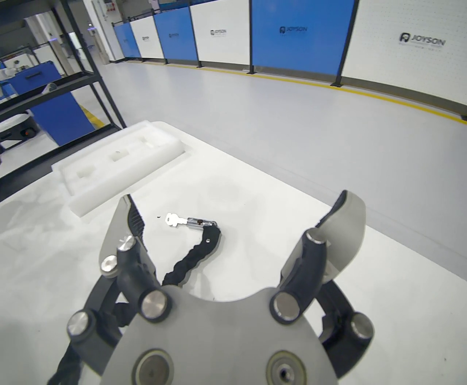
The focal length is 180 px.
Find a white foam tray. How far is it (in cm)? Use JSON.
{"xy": [101, 170], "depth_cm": 42.9}
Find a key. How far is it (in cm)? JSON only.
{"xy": [172, 220], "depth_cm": 35.0}
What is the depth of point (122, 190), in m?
0.41
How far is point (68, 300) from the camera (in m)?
0.26
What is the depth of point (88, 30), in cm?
397.7
